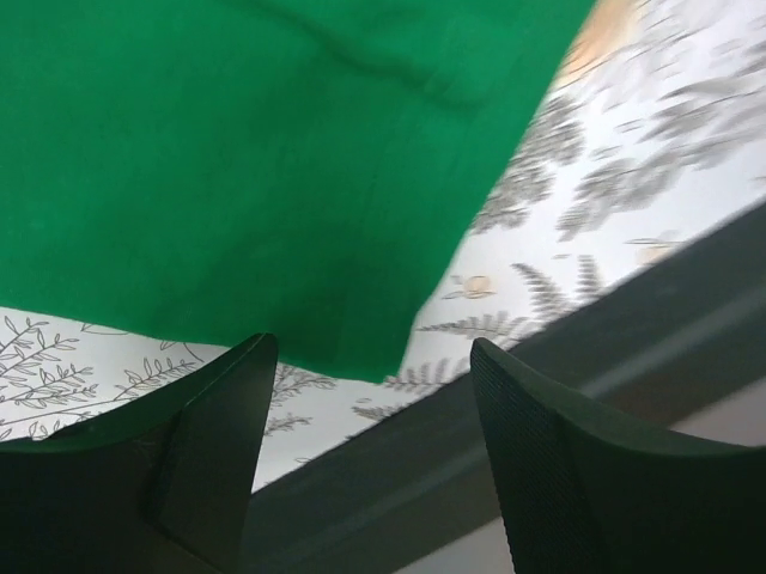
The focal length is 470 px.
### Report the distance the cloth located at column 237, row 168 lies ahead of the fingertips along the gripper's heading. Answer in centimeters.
2.8 centimeters

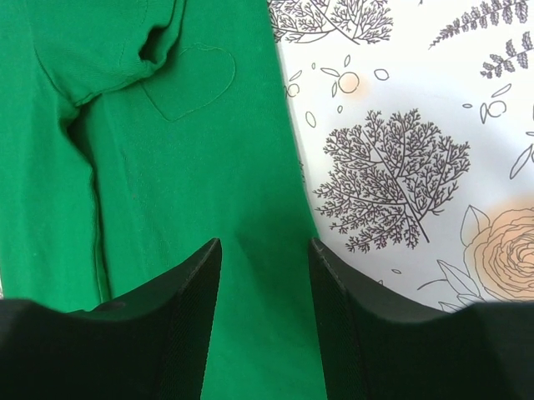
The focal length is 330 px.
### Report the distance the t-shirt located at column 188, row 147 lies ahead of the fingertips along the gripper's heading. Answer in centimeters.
5.2 centimeters

